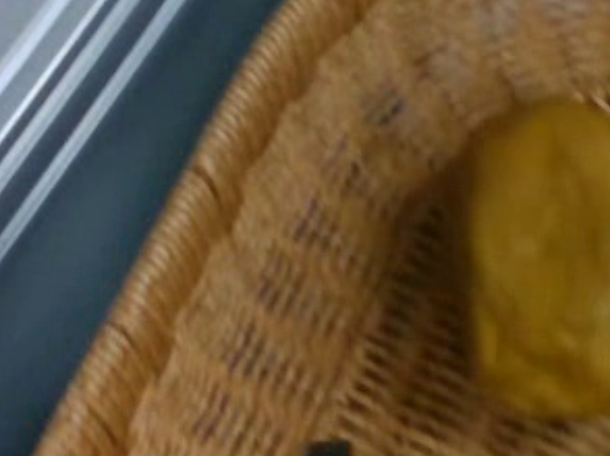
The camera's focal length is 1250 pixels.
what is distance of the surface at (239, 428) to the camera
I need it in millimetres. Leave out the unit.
349
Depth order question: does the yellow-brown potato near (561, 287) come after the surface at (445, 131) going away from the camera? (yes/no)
No
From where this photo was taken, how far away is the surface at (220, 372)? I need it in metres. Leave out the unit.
0.347
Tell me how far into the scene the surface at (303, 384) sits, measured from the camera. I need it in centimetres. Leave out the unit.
36.2
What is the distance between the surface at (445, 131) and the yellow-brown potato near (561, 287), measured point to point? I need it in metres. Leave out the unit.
0.086
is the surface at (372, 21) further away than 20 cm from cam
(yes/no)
Yes
